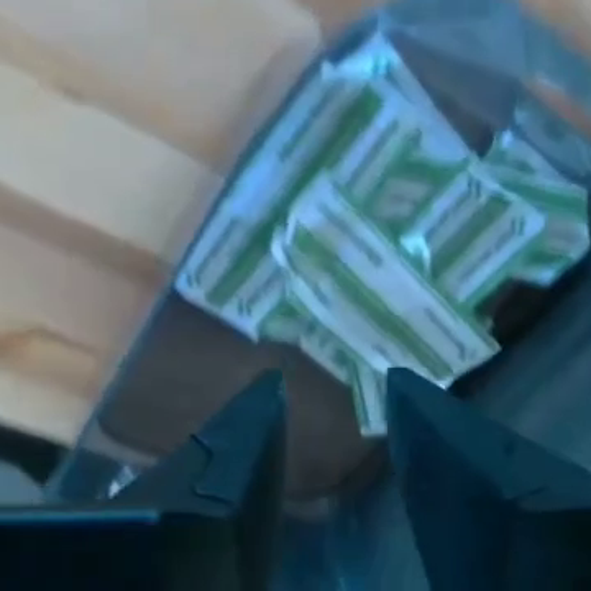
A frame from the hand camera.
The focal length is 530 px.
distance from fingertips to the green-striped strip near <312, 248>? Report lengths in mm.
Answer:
70
